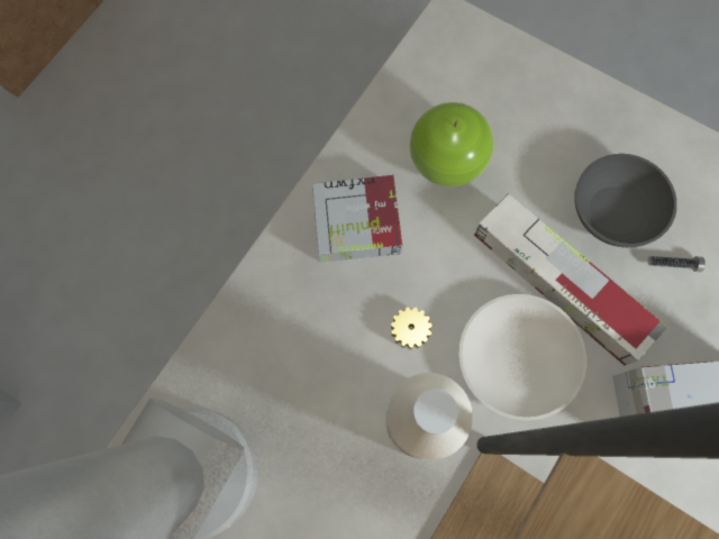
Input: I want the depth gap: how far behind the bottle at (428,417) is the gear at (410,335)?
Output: About 17.5 centimeters.
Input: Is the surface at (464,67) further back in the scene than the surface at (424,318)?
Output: Yes.
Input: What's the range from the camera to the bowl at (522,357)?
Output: About 61.5 centimeters.
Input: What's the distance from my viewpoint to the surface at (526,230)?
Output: About 61.5 centimeters.
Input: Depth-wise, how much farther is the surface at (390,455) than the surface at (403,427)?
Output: About 12.9 centimeters.
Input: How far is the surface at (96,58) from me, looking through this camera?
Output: About 177.1 centimeters.
